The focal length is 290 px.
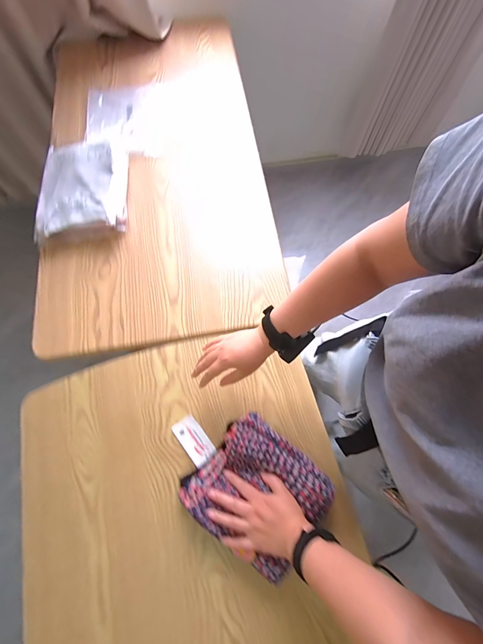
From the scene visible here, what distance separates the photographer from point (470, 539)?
0.19m

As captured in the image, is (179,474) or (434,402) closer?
(434,402)

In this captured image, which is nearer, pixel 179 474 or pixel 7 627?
pixel 179 474

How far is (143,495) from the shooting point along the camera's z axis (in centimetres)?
53.6

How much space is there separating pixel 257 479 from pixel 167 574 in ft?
0.72

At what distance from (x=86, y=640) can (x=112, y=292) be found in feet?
2.04

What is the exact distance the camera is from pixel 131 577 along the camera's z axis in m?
0.49

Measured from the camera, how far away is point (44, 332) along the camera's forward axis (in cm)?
62.5

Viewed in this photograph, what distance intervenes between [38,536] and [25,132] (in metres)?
1.45

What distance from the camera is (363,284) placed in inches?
14.44

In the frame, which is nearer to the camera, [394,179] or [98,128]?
[98,128]

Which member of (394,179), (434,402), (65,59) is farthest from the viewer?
(394,179)

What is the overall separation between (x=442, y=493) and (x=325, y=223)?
1.61 metres

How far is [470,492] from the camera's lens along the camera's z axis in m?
0.18

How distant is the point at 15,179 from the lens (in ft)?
4.42

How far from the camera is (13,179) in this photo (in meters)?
1.34

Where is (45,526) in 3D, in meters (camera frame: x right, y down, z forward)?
(-0.363, 0.378, 0.528)

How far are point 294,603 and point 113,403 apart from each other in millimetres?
486

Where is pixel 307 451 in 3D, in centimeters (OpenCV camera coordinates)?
(13.1, 25.6, 56.7)

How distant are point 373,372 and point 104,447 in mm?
517

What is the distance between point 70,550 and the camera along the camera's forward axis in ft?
1.68

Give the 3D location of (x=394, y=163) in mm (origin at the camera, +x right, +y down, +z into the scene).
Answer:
(860, -888, 1603)

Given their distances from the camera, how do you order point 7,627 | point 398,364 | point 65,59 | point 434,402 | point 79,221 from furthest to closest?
point 7,627
point 65,59
point 79,221
point 398,364
point 434,402
